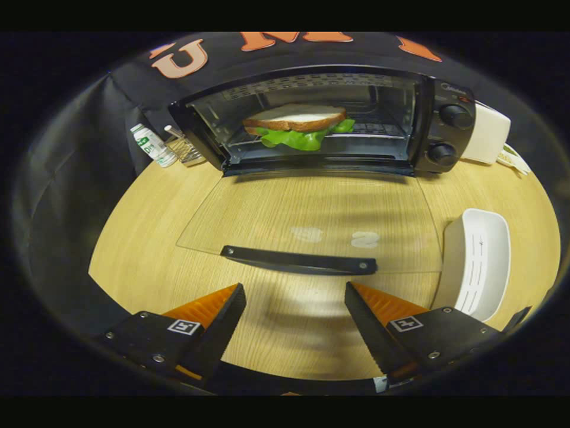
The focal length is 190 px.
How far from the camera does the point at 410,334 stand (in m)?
0.057

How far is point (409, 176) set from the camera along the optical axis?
23.7 cm

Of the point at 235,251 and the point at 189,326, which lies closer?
the point at 189,326

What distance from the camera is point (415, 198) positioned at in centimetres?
21.3

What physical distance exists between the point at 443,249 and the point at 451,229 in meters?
0.029

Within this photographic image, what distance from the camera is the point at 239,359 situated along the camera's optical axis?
158 millimetres

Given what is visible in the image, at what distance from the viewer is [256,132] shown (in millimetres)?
283

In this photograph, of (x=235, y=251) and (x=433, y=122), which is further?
(x=235, y=251)

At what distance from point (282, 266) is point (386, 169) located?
193mm

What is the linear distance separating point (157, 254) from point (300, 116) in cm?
34.8

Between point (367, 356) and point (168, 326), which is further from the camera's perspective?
point (367, 356)

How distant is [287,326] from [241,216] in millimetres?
183

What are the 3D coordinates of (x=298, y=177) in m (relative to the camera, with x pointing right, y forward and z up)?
(0.021, 0.297, 0.065)

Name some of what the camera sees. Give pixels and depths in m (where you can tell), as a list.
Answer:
- small bottle (152,144): 0.459 m
- little wire rack (185,148)
- sandwich (297,124): 0.225 m
- toaster oven (325,119): 0.218 m
- wooden table (146,238): 0.327 m
- empty white tray (476,261)

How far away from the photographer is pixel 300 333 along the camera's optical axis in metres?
0.163

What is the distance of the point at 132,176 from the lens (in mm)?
986

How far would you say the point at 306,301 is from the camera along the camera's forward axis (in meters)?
0.183

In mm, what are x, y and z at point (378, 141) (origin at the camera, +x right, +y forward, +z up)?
(131, 236, 120)
